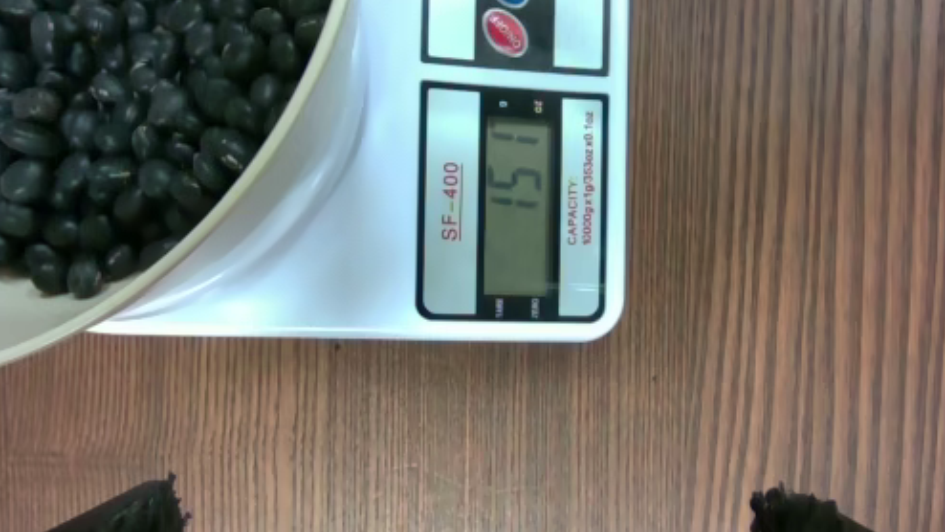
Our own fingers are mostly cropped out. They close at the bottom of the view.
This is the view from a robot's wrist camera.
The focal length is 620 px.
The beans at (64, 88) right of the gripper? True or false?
False
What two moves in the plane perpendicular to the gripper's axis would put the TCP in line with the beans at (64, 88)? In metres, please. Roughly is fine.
The sideways and vertical offset from the gripper's axis to the beans at (64, 88) is 0.10 m left and 0.05 m up.
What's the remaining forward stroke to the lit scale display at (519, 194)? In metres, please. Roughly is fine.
Around 0.10 m forward.
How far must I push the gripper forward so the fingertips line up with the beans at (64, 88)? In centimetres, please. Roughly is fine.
8 cm more.
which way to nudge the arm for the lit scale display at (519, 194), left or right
Hmm, right.
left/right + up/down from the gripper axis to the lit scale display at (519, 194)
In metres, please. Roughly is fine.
The gripper should go 0.01 m right and 0.02 m up.
